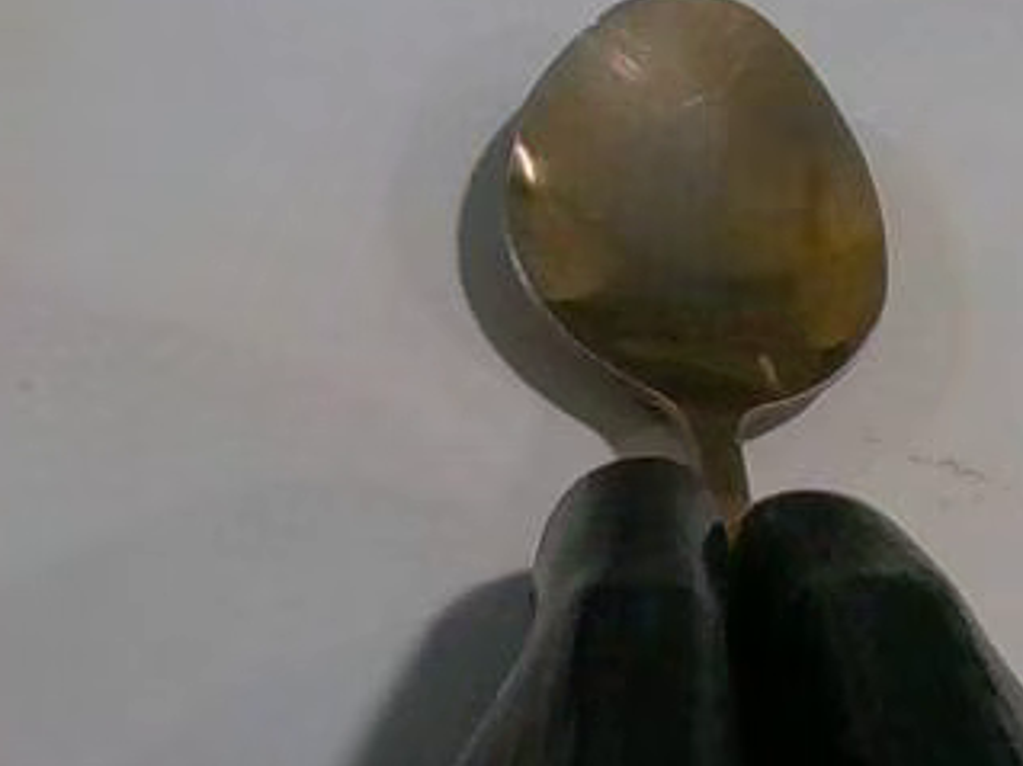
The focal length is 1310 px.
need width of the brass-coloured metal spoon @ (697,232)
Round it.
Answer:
roughly 4 centimeters
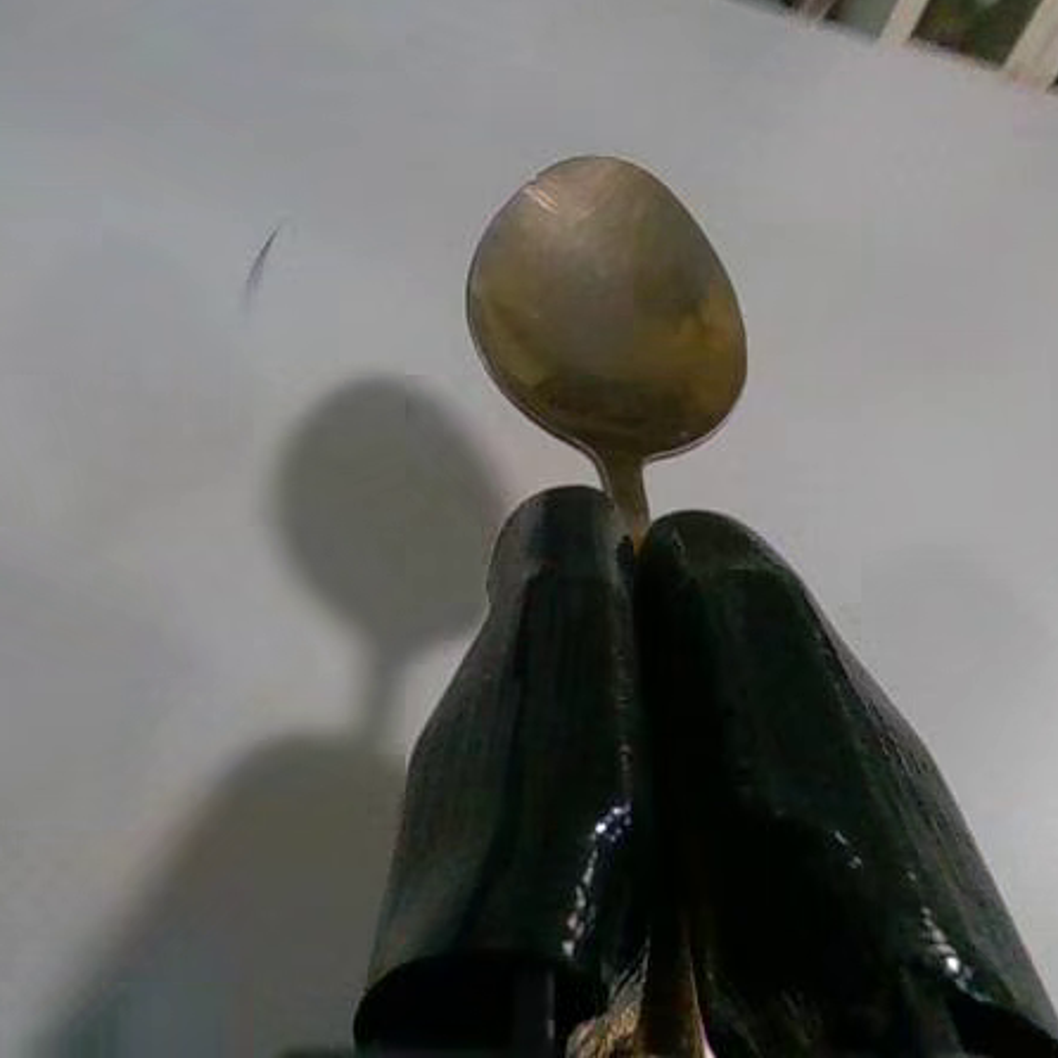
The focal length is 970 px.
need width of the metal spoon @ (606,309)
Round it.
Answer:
roughly 4 centimeters
